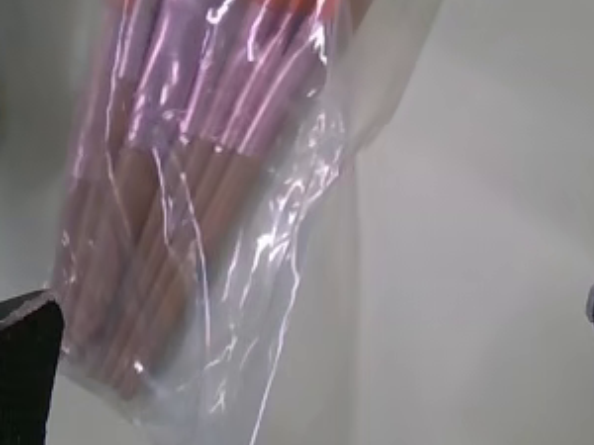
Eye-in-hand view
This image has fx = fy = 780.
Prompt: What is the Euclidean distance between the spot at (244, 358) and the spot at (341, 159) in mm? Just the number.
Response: 46

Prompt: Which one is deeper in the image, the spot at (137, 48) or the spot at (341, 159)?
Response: spot at (137, 48)

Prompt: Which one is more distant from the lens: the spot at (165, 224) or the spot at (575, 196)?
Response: spot at (165, 224)

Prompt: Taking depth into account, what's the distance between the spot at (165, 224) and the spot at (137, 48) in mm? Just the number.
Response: 41

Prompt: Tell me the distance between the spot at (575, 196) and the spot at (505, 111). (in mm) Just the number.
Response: 18

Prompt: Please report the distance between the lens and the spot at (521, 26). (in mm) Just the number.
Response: 126

